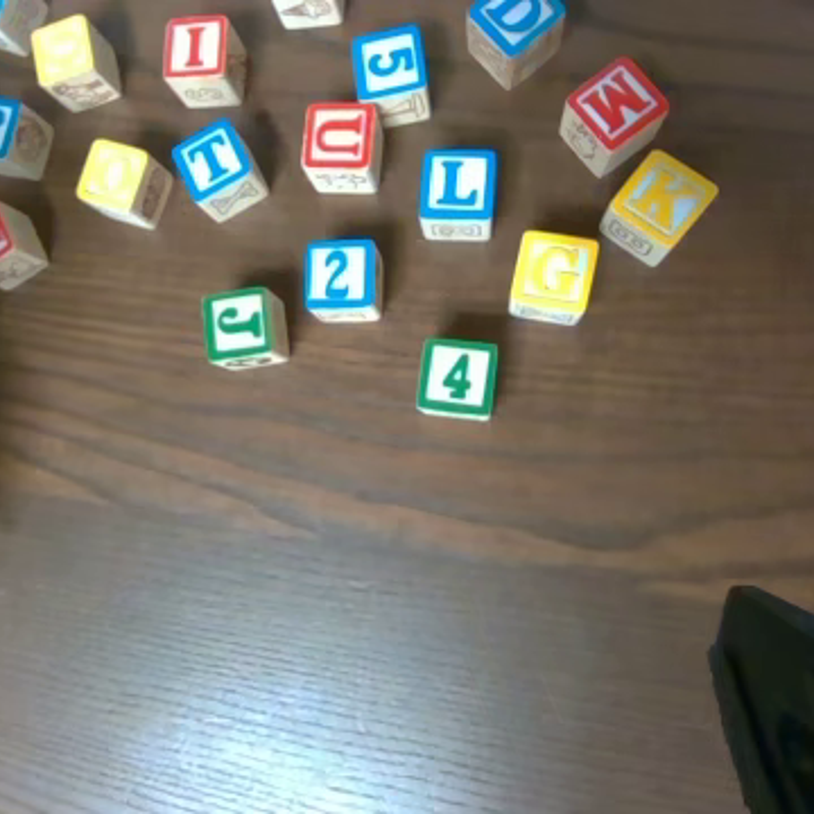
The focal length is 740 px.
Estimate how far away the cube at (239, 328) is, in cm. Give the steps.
True size ≈ 3.7 cm
Edge pixels: (206, 333), (287, 323)
Size in the image = √((287 - 206)² + (333 - 323)²) = 82 px
Depth = focal length × true size / size in the image = 740 × 3.7 / 82 = 33.4 cm
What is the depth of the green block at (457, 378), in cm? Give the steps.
True size ≈ 3.1 cm
Edge pixels: (453, 417), (462, 343)
Size in the image = √((462 - 453)² + (417 - 343)²) = 75 px
Depth = focal length × true size / size in the image = 740 × 3.1 / 75 = 30.6 cm
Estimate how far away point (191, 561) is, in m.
0.35
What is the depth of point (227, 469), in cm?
35.1
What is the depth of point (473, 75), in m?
0.34
